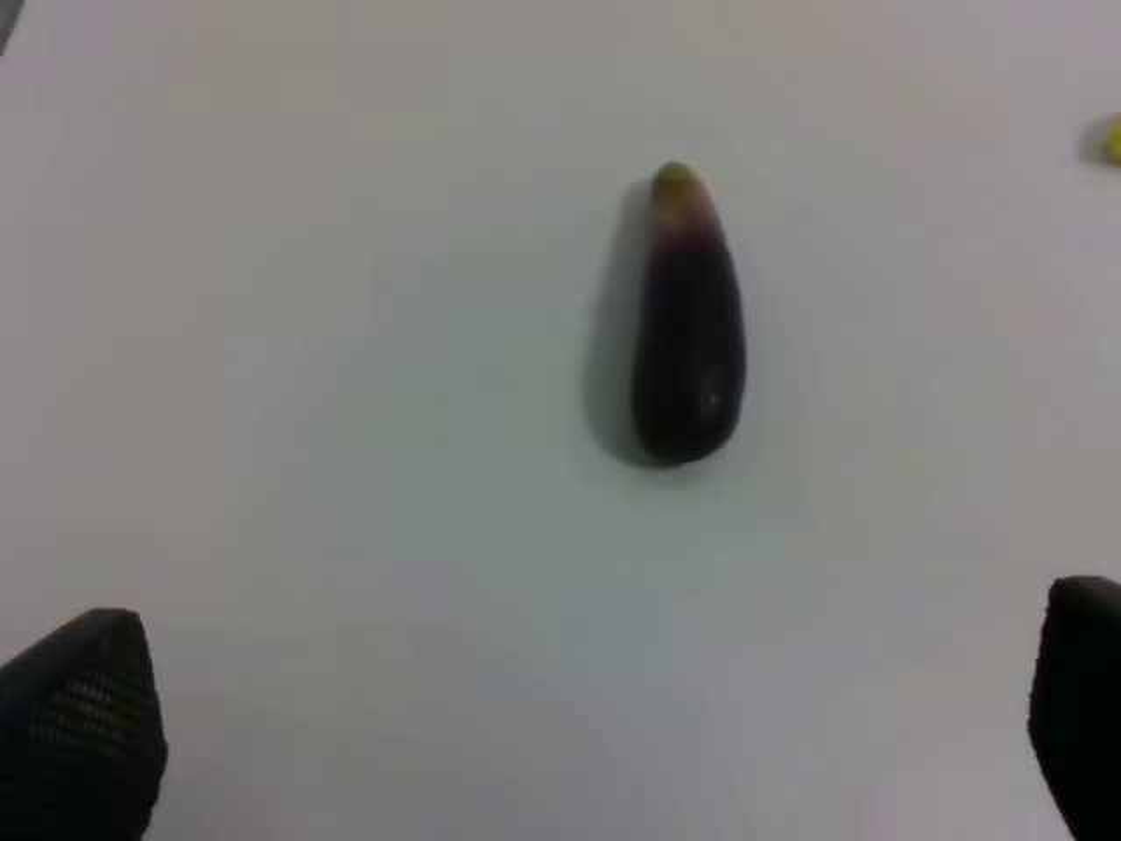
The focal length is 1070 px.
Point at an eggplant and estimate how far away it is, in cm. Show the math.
Location: (690, 354)
Edges: (641, 310), (741, 320)
Size in pixels = √((741 - 641)² + (320 - 310)²) = 100 px
True size ≈ 3.9 cm
Depth = focal length × true size / size in pixels = 1070 × 3.9 / 100 = 41.7 cm
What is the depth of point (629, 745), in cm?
35.9
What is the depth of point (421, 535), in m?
0.399
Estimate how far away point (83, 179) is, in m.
0.494
